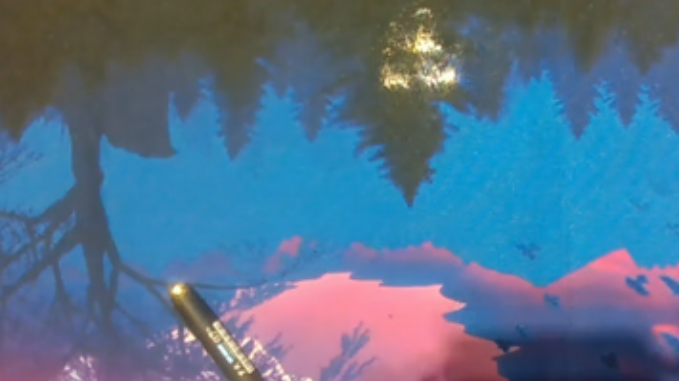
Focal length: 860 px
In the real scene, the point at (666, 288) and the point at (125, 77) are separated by 28.6 cm, point to point.
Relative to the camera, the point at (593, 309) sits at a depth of 41.6 cm.
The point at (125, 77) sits 44.2 cm from the camera.
